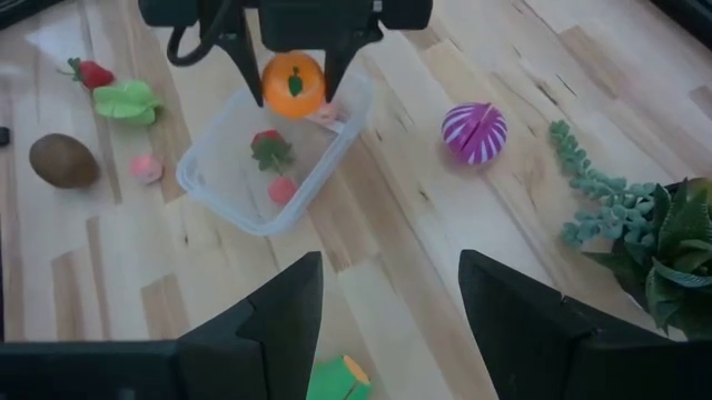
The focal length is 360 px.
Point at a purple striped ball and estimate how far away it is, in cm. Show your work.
Position in the image: (473, 123)
Edges: (443, 133), (505, 133)
Apparent span = 505 - 443 = 62 px
True span ≈ 5.1 cm
Distance = focal length * true span / apparent span = 360 * 5.1 / 62 = 29.6 cm
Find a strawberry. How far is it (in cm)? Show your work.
Position in the image: (283, 188)
Edges: (272, 200), (292, 180)
Apparent span = sqrt((292 - 272)^2 + (200 - 180)^2) = 28 px
True span ≈ 2.6 cm
Distance = focal length * true span / apparent span = 360 * 2.6 / 28 = 33.4 cm
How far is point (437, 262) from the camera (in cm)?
30.7
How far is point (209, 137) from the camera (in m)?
0.332
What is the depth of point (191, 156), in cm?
32.5
